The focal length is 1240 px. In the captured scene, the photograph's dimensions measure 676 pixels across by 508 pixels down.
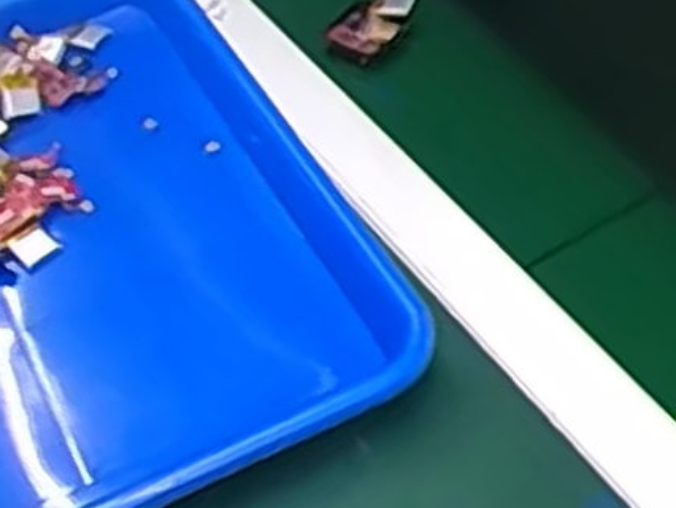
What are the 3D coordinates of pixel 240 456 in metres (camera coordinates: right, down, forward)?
(-0.038, 0.079, 0.487)

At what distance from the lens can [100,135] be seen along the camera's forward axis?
63.1 cm

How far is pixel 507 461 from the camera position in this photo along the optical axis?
499 mm

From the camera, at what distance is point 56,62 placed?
2.146ft

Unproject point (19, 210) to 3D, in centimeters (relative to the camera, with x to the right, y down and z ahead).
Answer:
(-15.0, -2.1, 58.3)

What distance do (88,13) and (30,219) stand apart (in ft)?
0.499

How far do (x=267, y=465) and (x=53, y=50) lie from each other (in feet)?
0.899

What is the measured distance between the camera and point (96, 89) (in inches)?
25.71

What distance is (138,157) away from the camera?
2.039ft

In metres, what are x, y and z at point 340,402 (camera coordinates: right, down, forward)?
(0.001, 0.060, 0.500)

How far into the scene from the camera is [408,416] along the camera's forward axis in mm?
507

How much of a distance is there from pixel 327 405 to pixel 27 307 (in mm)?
165

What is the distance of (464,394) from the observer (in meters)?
0.504

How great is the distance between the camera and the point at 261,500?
1.668 feet

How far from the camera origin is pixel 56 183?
59.6cm

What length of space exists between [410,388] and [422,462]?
0.099 feet

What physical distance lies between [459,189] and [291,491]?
0.179 metres
